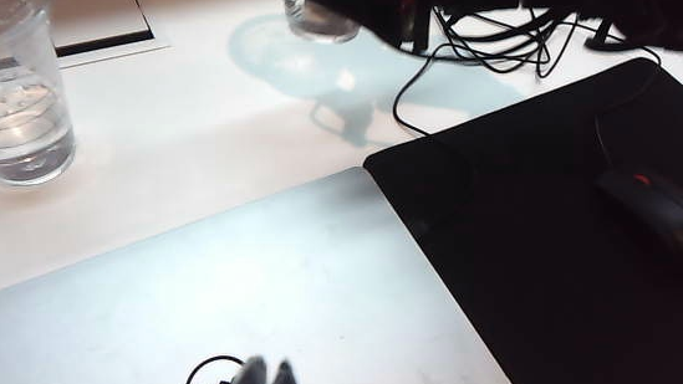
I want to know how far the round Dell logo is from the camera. 13.1 inches
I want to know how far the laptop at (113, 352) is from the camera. 13.3 inches
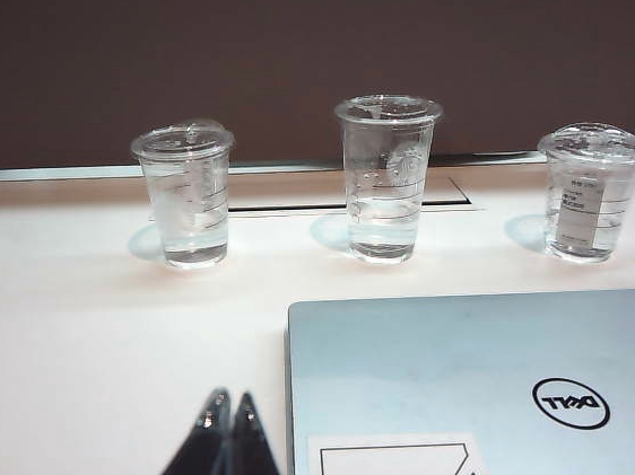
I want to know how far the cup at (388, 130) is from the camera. 17.1 inches
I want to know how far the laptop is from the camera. 12.6 inches
